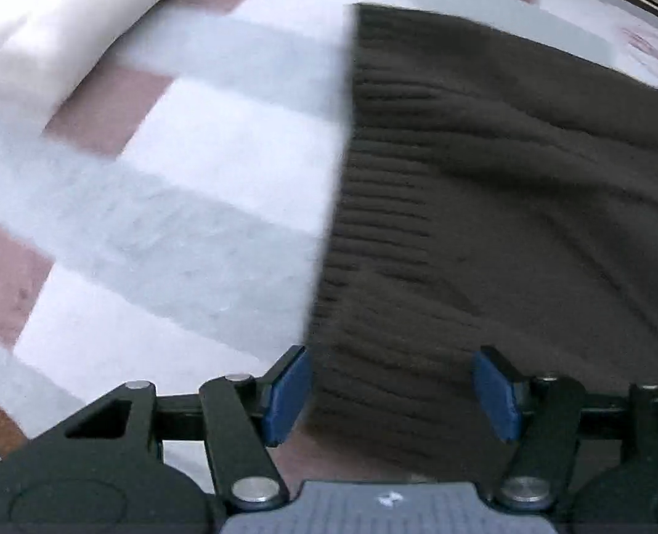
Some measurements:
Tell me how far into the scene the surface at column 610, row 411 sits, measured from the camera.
86 mm
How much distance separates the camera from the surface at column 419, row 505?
61 mm
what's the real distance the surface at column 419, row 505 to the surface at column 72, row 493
55 mm
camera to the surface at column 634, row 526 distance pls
46 mm
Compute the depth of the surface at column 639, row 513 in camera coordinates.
48 mm
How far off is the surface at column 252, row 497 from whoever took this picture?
63 mm
